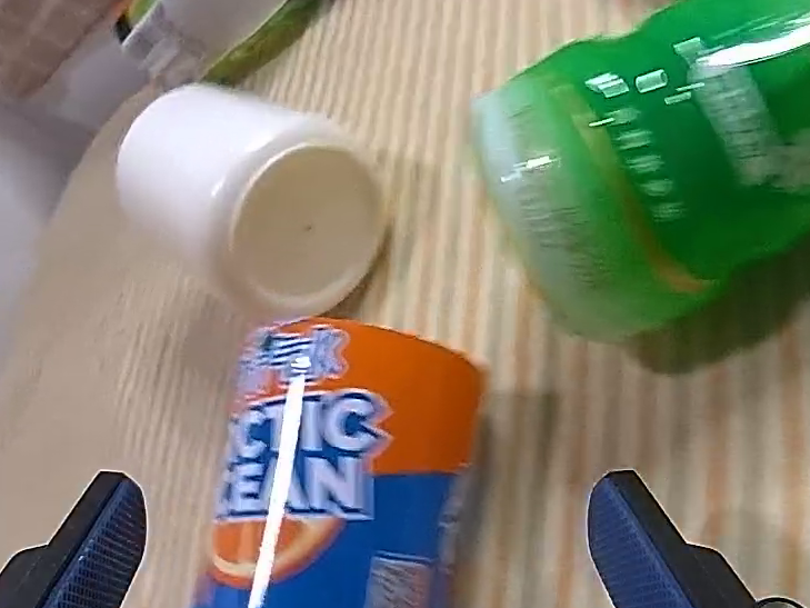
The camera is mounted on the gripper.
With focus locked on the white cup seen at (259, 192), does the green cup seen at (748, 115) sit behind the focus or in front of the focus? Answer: in front of the focus
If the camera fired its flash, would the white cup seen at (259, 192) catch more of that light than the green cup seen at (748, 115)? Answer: no
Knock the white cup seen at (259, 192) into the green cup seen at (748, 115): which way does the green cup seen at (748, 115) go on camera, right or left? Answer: right
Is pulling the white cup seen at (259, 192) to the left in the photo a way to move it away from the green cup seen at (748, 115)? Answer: yes
